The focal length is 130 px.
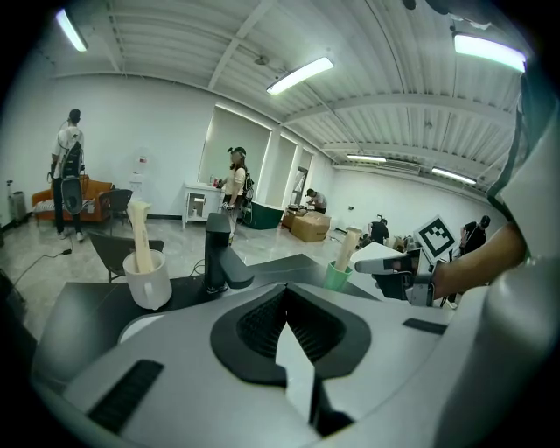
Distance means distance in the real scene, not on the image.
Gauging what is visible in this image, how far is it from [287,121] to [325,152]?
2.015 m

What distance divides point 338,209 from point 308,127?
315.8 centimetres

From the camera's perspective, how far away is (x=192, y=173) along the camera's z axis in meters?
2.288

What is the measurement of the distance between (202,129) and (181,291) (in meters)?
3.053

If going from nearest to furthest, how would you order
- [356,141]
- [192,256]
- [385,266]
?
[385,266]
[192,256]
[356,141]

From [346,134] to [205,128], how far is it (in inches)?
134.54

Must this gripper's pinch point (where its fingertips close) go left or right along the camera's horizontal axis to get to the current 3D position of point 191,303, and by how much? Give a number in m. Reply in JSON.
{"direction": "left", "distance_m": 0.202}

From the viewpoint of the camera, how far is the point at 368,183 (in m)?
4.057

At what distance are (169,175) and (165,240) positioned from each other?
131.4 cm

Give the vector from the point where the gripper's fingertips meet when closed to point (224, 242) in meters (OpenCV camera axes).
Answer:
(-0.128, -0.006, 0.152)

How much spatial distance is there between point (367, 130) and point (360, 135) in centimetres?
29.1

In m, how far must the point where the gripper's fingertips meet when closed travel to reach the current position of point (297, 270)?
0.390

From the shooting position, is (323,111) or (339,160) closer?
(323,111)

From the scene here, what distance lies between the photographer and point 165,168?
1.921 metres

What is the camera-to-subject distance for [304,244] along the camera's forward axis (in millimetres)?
2898

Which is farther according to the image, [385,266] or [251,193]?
[251,193]

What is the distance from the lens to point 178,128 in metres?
1.803

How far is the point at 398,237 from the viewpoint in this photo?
3.081 meters

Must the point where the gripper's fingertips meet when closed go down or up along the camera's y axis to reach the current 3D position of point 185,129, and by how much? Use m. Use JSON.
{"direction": "up", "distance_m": 1.794}

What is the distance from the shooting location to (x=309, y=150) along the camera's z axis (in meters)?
4.109

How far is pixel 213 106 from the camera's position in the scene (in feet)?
6.722

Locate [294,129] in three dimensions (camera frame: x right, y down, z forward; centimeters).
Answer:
(35.0, -247.0, 318.7)

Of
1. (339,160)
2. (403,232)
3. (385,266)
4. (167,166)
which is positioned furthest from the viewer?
(339,160)

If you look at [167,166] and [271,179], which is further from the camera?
[271,179]

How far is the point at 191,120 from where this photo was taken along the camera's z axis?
1.899 metres

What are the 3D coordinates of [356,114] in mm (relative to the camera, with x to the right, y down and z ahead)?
(1518, -2154, 2030)

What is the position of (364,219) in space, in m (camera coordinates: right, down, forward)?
(2.916, -0.036, 4.209)
